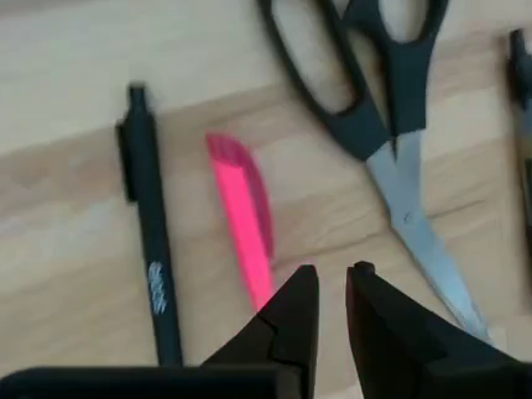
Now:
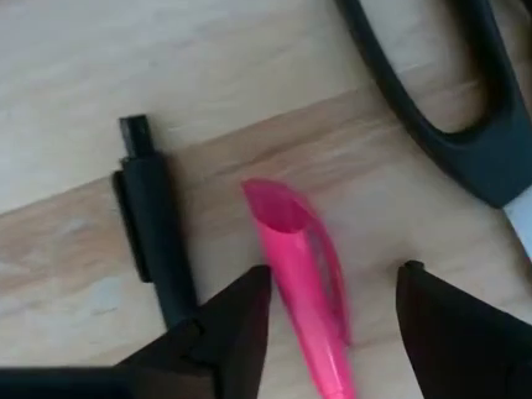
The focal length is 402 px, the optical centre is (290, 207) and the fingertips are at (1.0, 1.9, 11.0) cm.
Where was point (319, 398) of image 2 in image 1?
[247, 294]
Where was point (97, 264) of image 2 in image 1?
[92, 192]
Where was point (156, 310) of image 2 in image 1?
[134, 229]
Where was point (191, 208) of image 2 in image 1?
[166, 153]
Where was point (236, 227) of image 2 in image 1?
[197, 168]
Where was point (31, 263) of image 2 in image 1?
[40, 189]
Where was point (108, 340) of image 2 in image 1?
[94, 253]
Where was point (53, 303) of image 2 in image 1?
[54, 222]
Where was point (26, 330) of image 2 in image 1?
[27, 243]
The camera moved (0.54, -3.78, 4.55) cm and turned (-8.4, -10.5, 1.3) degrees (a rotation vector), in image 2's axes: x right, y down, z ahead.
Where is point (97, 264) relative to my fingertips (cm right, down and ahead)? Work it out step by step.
Same point in image 1: (92, 192)
Lens distortion: small
Corrected for the turn = (92, 192) rotated by (8.4, 10.5, -1.3) degrees = (174, 139)
Shift in y = 139 - 264 = -125 px
Pixels from centre = 139 - 207 = -68 px
Depth = (focal length * move down - pixels from centre * move ahead) / shift = (402 * (-3.78) - (-68) * 4.55) / (-125) = (-1519.56 - (-309.4)) / (-125) = -1210.16 / (-125) = 9.7 cm
Right of the camera = (x - centre x) * depth / focal length = (97 - 290) * 9.7 / 402 = -4.7 cm
Down from the camera = (y - centre y) * depth / focal length = (264 - 207) * 9.7 / 402 = 1.4 cm
Offset = (right, down, depth) - fingertips = (-4.7, 1.4, 9.7) - (1.0, 1.9, 11.0) = (-5.7, -0.5, -1.3) cm
Would the fingertips close on that exact spot? no
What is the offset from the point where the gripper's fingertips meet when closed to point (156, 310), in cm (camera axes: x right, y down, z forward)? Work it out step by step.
Same point in image 1: (134, 229)
Lens distortion: small
Corrected for the turn = (134, 229) rotated by (8.4, 10.5, -1.3) degrees = (214, 173)
Shift in y = 173 - 310 = -137 px
Pixels from centre = 173 - 207 = -34 px
Depth = (focal length * move down - pixels from centre * move ahead) / shift = (402 * (-3.78) - (-34) * 4.55) / (-137) = (-1519.56 - (-154.7)) / (-137) = -1364.86 / (-137) = 10.0 cm
Right of the camera = (x - centre x) * depth / focal length = (156 - 290) * 10.0 / 402 = -3.3 cm
Down from the camera = (y - centre y) * depth / focal length = (310 - 207) * 10.0 / 402 = 2.6 cm
Offset = (right, down, depth) - fingertips = (-3.3, 2.6, 10.0) - (1.0, 1.9, 11.0) = (-4.3, 0.7, -1.0) cm
Would the fingertips close on that exact spot? maybe
